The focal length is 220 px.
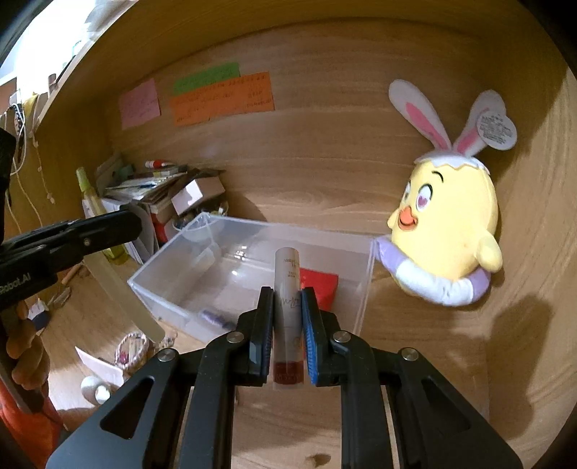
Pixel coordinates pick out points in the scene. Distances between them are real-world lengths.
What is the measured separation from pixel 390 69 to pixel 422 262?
0.249 m

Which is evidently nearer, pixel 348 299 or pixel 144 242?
pixel 348 299

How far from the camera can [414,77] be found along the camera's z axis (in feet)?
0.652

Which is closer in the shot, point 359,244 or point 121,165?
point 359,244

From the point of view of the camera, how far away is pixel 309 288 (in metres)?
0.117

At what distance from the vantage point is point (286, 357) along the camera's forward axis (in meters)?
0.094

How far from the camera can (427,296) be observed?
6.90 inches

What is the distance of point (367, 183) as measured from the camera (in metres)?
0.321

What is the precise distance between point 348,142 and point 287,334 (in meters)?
0.284

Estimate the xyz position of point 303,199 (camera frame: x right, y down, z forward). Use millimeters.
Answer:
(32, -68, 374)

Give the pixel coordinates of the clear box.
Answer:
(361, 310)

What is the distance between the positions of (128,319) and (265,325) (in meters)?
0.306

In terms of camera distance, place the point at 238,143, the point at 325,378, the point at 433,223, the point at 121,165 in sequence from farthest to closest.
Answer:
the point at 121,165 > the point at 238,143 > the point at 433,223 > the point at 325,378

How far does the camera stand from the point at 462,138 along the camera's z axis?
0.176 metres

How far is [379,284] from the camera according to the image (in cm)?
28.1

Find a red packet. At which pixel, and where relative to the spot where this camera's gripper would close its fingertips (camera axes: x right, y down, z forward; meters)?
(319, 285), offset (0.040, 0.018, 0.127)

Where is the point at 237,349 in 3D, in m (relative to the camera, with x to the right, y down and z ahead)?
(-0.017, 0.040, 0.073)

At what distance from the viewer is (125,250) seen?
392 millimetres

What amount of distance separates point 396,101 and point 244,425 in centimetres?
40.8
